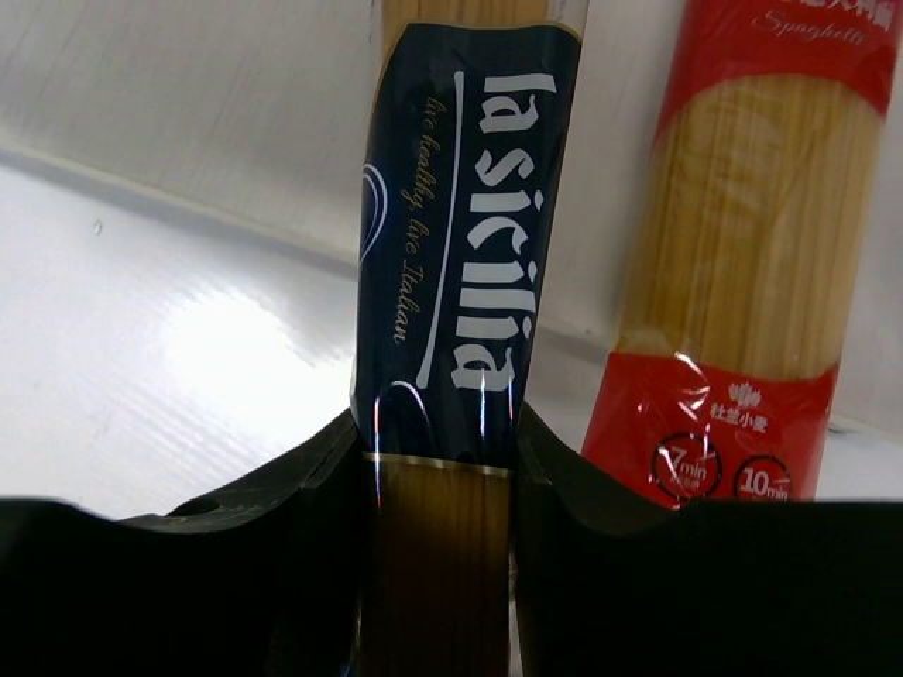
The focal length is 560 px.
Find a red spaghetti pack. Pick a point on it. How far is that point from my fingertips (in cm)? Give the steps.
Where the fingertips would meet: pixel (442, 405), depth ≈ 14.9 cm
Red spaghetti pack: pixel (734, 282), depth ≈ 18.4 cm
Ahead = object depth − fingertip depth = 18.4 − 14.9 = 3.5 cm
Right of the fingertips ≈ 9.6 cm
Down from the fingertips ≈ -3.6 cm
Distance = √(ahead² + right² + down²) = √(3.5² + 9.6² + (-3.6)²) = 10.8 cm
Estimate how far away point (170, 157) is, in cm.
21.4
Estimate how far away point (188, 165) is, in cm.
21.3
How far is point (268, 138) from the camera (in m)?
0.216
